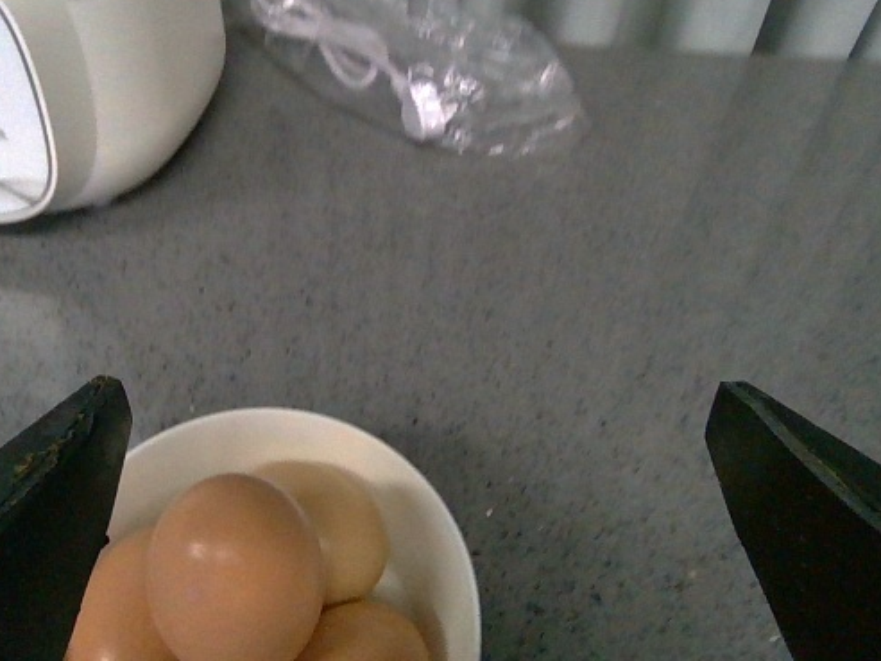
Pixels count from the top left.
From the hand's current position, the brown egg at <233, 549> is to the left.
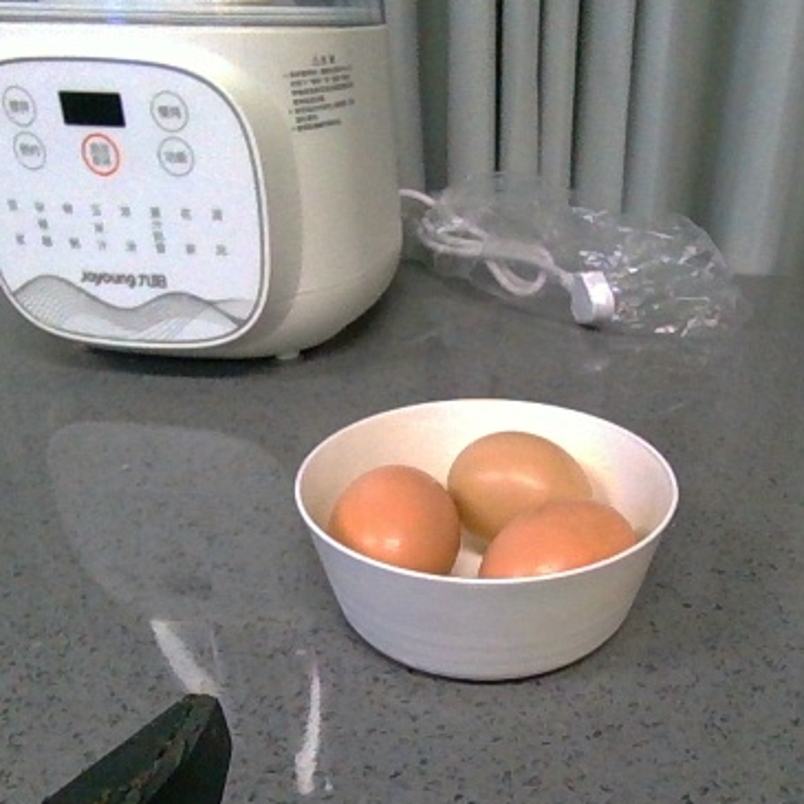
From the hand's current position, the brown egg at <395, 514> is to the left.
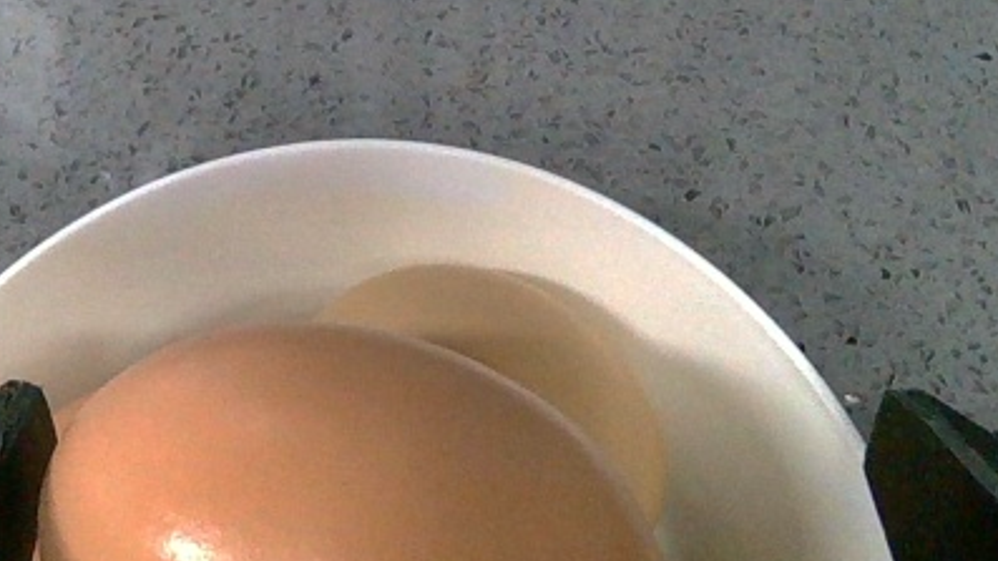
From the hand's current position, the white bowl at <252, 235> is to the left.
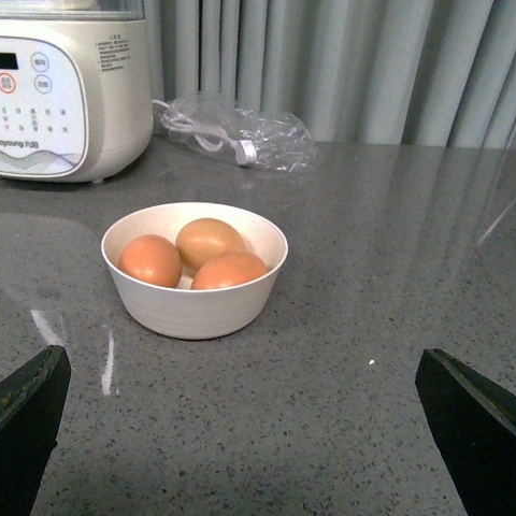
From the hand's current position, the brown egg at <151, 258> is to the left.
